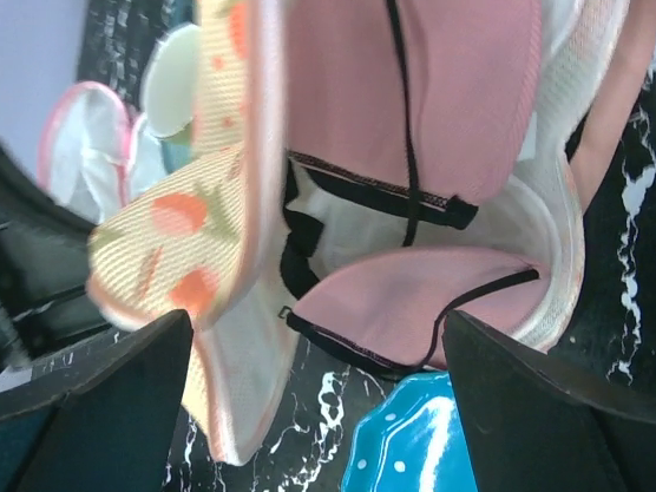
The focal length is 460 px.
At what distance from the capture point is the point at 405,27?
203 millimetres

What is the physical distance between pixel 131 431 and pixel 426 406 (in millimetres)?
242

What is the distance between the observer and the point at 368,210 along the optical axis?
279mm

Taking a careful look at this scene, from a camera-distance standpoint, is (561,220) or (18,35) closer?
(561,220)

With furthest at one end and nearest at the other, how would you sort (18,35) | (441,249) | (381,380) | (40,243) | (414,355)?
(18,35) > (381,380) > (414,355) > (441,249) > (40,243)

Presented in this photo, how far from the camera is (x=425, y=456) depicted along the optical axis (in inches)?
11.97

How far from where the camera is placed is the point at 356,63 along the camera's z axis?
0.690 feet

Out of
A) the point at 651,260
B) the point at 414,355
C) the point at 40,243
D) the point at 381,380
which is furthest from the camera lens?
the point at 381,380

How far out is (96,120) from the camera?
0.523 metres

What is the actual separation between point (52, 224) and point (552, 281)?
250 mm

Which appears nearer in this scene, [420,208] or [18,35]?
[420,208]

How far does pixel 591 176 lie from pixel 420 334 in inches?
5.23

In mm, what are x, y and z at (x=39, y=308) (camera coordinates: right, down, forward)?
(-130, 28, 203)

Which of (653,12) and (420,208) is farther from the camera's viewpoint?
(653,12)

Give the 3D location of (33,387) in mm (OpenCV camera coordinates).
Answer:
(-55, 27, 84)

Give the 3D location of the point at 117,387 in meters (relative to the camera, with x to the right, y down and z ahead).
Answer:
(-0.044, 0.029, 0.093)

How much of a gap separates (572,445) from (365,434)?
26.5cm

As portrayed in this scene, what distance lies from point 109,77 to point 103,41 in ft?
0.210

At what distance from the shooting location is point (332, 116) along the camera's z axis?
0.709 ft

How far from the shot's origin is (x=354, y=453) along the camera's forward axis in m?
0.318

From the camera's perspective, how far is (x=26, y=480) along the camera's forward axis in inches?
2.54

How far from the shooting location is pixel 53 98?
72.3 cm

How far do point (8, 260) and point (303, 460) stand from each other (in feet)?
0.896
